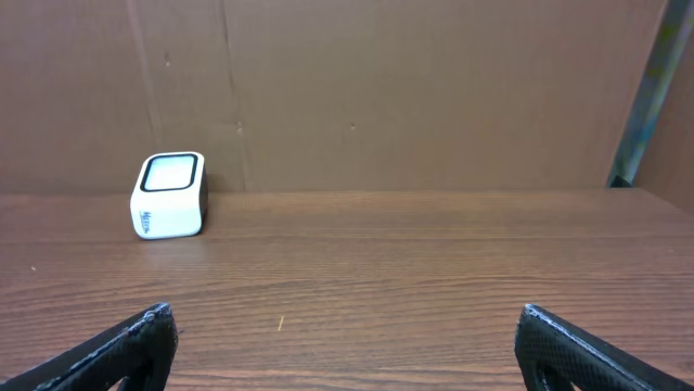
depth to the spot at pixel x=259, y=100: 587 millimeters
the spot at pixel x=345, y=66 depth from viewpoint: 567 millimeters
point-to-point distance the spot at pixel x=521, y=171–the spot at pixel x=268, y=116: 467 millimeters
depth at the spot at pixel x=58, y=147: 614 millimeters
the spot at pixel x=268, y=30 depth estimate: 544 millimeters
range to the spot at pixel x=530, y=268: 433 millimeters
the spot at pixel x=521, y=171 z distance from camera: 648 millimeters
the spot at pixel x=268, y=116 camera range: 598 millimeters
